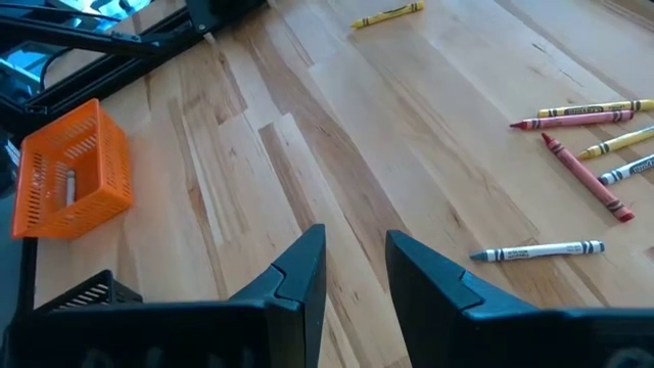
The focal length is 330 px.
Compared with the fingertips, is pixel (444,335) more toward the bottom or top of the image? bottom
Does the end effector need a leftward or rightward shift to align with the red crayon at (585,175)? right
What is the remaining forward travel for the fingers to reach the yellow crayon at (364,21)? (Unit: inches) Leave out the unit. 14
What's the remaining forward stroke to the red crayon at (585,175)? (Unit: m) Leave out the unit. 0.16
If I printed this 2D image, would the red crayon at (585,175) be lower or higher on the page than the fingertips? higher
